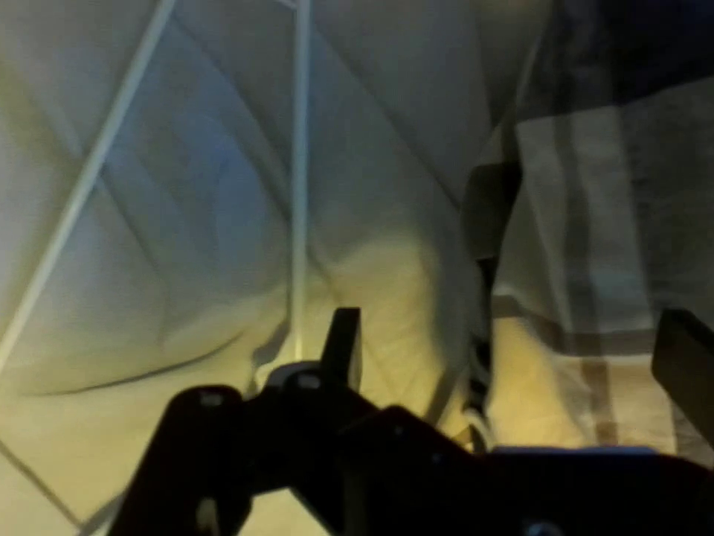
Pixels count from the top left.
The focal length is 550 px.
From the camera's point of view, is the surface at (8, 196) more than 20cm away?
yes
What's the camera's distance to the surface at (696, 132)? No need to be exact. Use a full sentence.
The camera sees the surface at (696, 132) at a depth of 14cm.
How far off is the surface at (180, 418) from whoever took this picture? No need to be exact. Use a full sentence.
The distance between the lens and the surface at (180, 418) is 10cm.
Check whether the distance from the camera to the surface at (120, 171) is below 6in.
no
